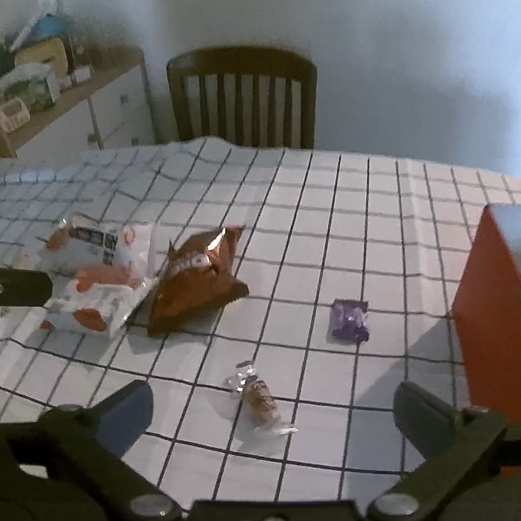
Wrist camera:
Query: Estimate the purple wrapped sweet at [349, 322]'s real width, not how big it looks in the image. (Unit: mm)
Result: 31 millimeters
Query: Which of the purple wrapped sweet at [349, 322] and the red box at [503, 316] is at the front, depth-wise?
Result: The red box
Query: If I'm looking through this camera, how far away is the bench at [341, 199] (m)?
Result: 0.463 meters
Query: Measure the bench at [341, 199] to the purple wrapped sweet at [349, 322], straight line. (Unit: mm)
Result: 189 millimeters
